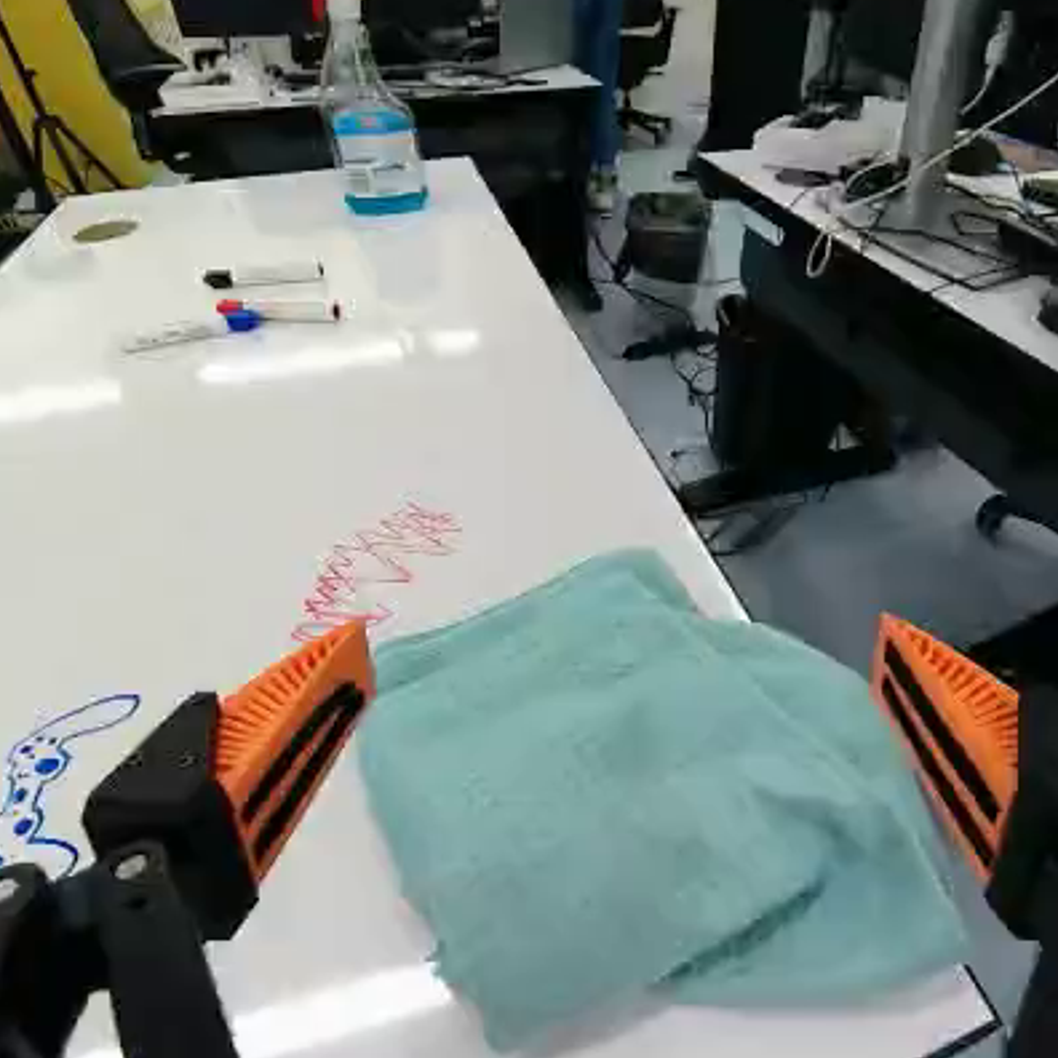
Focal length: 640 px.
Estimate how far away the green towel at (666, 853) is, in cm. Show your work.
True size ≈ 19.7 cm
Edges: (555, 575), (728, 1007)
Size in the image = √((728 − 555)² + (1007 − 575)²) = 465 px
Distance from the camera = focal length × true size ÷ size in the image = 640 × 19.7 ÷ 465 = 27.1 cm
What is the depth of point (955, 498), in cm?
161.6
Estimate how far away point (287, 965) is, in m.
0.227
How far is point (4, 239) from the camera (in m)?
2.449
